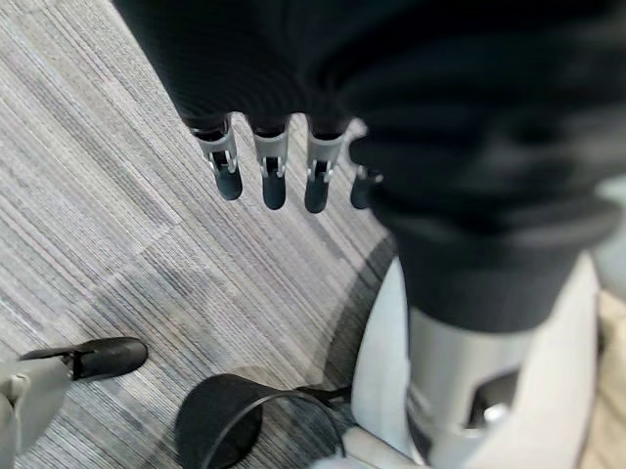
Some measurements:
Camera-to-pixel (x=494, y=63) range in m? Tell me briefly. -> Roughly 0.043 metres from the viewpoint.
what is distance of pixel (x=335, y=391) to the camera
(in m) Tell me briefly. -> The depth is 0.685 metres.
what is the distance from camera to pixel (x=157, y=90) minus the distance to pixel (x=46, y=334)
(in m) Tell me briefly. -> That's about 0.112 metres.
Depth reading at pixel (x=127, y=446) in m? Tell me briefly. -> 0.503 metres, roughly.
How far away does pixel (x=19, y=142) sit from the point where this was shot in m? Tell me briefly. -> Around 0.477 metres.
Is pixel (x=559, y=428) nearer than 0.7 metres to the camera or not? Answer yes or no. -> yes
Roughly how far is pixel (x=335, y=391) from pixel (x=127, y=446) in the actual scene in m? Tell me briefly. -> It comes to 0.395 metres.
